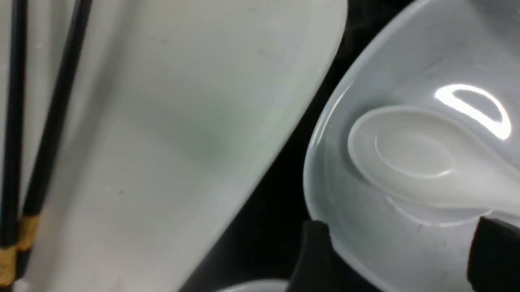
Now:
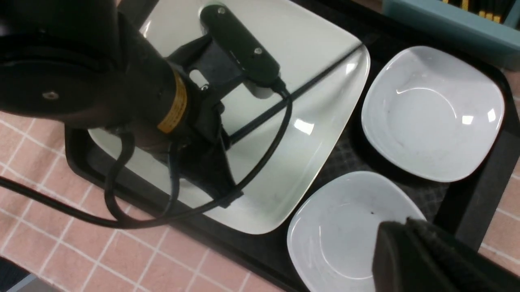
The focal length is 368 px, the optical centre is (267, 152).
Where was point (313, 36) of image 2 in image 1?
out of view
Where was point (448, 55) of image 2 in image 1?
out of view
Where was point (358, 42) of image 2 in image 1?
out of view
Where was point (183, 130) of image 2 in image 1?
moved
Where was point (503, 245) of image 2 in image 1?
out of view
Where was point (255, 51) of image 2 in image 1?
moved
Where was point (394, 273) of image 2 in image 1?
on the gripper
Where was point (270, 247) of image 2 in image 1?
out of view
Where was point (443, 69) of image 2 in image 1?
out of view
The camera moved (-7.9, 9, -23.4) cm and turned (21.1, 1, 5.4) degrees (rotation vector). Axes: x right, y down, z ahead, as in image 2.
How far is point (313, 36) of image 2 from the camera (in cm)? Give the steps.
Same point in image 1: out of view, so can't triangulate
Depth by eye ≈ 39.6 cm
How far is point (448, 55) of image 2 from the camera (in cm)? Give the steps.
Same point in image 1: out of view, so can't triangulate
Depth by eye ≈ 37.5 cm
